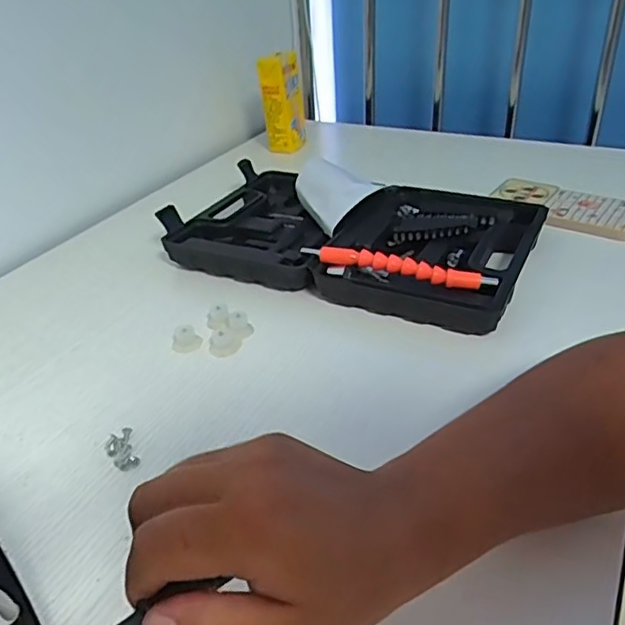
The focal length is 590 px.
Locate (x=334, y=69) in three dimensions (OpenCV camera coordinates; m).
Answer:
(0.043, -0.482, 1.160)

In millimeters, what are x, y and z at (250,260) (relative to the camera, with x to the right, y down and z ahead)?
(-58, -48, 546)

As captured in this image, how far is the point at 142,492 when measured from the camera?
0.218 metres

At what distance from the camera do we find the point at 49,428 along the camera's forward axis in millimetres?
422

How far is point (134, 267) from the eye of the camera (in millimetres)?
622

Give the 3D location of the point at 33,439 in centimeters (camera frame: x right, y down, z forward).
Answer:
(-19.7, 9.0, 41.3)

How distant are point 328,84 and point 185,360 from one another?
0.862 meters

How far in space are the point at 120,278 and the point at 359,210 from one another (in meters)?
0.259

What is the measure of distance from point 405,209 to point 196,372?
31.1 centimetres

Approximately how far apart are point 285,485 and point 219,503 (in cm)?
2.5

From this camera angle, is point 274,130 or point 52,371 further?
point 274,130

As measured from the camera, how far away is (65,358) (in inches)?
19.47

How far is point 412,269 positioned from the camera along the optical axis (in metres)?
0.501

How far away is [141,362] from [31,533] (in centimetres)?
16.4

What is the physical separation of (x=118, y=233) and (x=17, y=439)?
346 millimetres

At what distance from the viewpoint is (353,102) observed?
1167 mm

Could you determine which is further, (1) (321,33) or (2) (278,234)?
(1) (321,33)

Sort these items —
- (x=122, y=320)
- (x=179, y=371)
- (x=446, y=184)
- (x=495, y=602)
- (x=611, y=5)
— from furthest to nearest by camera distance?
(x=446, y=184)
(x=611, y=5)
(x=122, y=320)
(x=179, y=371)
(x=495, y=602)

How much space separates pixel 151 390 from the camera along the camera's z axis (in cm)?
45.0

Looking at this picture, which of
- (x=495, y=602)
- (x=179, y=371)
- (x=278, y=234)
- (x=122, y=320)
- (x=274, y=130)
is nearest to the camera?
(x=495, y=602)

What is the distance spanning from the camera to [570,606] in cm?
29.2

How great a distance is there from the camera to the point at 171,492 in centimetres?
21.0

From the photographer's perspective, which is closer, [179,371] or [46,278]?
[179,371]
